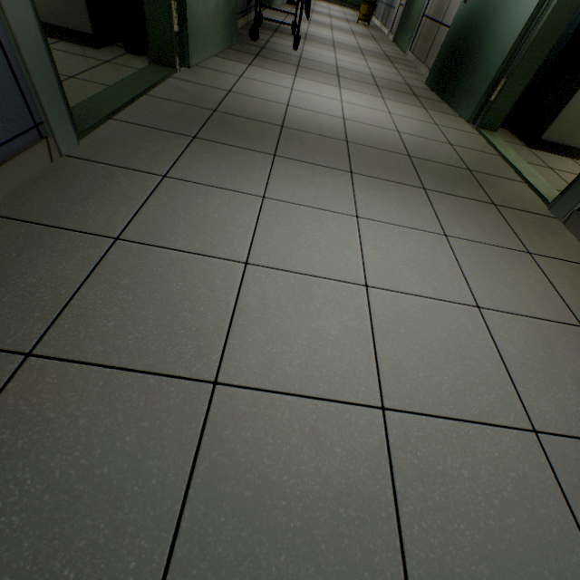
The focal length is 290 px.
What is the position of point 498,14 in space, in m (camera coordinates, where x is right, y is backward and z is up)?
(2.04, -2.83, 2.69)

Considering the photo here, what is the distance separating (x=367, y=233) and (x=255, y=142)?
3.33 ft

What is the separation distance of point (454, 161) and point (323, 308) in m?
2.08

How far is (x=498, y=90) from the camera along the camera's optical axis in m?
2.83

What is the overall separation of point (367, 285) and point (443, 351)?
14.6 inches

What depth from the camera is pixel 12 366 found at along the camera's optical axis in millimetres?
754

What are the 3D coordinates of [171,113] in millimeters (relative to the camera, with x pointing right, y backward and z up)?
(-794, -1947, 1184)

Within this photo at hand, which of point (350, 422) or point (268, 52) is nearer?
point (350, 422)

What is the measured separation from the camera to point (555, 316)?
130cm

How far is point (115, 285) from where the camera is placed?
3.20 feet

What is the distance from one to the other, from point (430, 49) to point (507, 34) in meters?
2.45

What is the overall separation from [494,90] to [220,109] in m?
2.70

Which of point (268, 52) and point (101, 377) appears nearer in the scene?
point (101, 377)

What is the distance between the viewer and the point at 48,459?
25.4 inches

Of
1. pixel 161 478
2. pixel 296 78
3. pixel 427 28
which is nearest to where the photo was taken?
pixel 161 478

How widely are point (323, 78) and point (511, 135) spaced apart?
221 cm

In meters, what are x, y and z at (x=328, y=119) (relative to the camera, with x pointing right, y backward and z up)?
(0.33, -2.46, 1.45)

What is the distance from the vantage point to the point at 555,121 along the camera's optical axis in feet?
9.17

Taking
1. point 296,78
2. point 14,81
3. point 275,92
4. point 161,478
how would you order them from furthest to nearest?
point 296,78 > point 275,92 > point 14,81 > point 161,478

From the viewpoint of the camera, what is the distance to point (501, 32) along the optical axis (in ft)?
9.07

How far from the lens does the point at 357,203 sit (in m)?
1.63

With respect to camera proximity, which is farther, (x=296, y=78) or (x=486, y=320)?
(x=296, y=78)

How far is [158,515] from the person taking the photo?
0.62m
